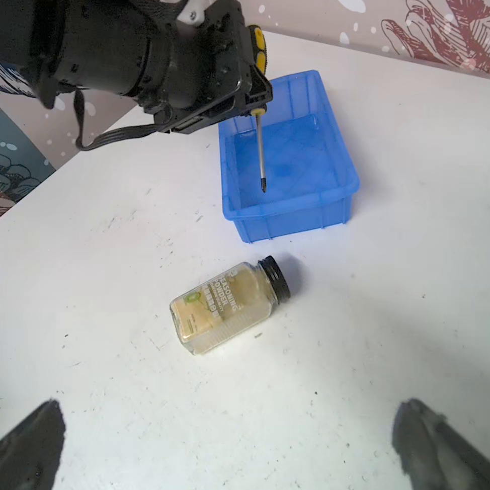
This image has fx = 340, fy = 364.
Query: The seasoning jar, length end to end?
Result: ~10.5 centimeters
Query: Quick one: depth of the bin?
Result: ~34.8 centimeters
Query: need width of the seasoning jar
Result: ~5.4 centimeters
